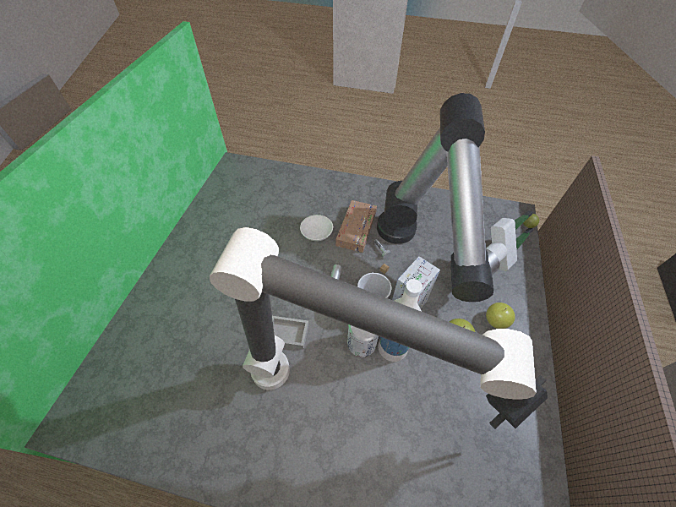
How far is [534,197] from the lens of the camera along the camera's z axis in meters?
2.525

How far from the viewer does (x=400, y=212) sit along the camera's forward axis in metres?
1.012

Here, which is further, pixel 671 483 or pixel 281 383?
pixel 281 383

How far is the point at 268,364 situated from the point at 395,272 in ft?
1.551

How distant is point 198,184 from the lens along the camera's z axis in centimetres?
123.9

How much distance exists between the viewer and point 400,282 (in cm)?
84.8

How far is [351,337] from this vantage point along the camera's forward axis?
0.838 m

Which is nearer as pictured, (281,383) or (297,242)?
(281,383)

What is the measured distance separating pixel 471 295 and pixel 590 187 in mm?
520

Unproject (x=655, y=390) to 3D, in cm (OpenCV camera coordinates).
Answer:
(58.4, 25.3, 65.6)

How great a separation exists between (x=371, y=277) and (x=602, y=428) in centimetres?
60.2

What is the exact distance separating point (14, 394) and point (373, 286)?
81.2 cm

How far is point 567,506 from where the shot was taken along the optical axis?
2.357 ft

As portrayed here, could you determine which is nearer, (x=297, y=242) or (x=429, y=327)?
(x=429, y=327)

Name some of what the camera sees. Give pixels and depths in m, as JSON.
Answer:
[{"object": "bowl", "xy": [316, 227], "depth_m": 1.146}, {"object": "box", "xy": [357, 226], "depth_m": 1.110}, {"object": "tray", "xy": [291, 331], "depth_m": 0.934}]

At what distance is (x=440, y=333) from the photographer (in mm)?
482

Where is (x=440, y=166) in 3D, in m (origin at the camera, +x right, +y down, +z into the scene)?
(0.255, -0.217, 0.885)

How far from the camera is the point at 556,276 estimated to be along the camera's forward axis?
111.6 centimetres
